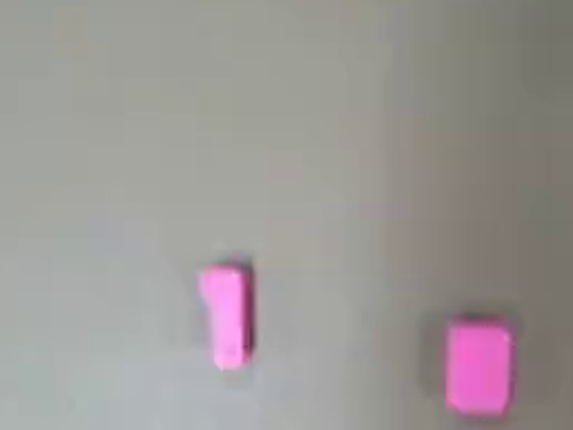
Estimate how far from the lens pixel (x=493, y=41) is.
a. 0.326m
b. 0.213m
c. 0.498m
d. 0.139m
a
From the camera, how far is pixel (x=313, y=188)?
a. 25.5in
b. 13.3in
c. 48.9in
b
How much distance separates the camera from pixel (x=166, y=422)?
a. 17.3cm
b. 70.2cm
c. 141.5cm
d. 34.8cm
d
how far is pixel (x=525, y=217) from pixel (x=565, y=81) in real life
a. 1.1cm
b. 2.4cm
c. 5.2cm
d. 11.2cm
c
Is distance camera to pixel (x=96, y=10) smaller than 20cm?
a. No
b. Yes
a
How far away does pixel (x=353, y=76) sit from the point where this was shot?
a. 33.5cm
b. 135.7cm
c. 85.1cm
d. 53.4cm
a
